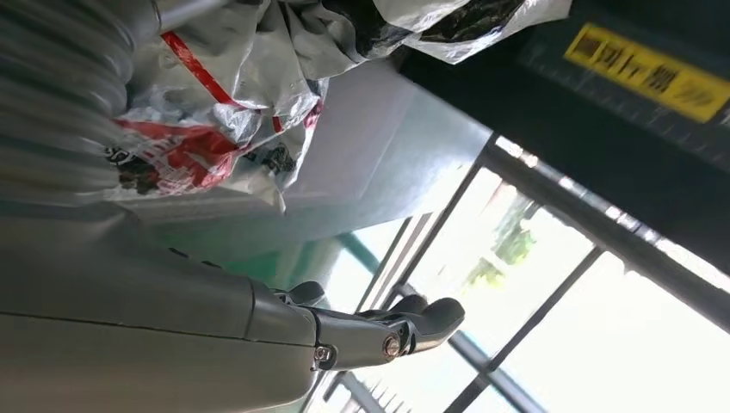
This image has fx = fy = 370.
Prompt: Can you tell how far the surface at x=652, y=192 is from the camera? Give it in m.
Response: 0.232

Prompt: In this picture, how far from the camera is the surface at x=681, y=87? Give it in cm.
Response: 21.7

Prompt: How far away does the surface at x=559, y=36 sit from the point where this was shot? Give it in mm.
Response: 250

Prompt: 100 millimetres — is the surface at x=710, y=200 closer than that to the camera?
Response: no

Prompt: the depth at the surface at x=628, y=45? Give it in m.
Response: 0.228

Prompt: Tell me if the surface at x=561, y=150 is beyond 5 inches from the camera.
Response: yes

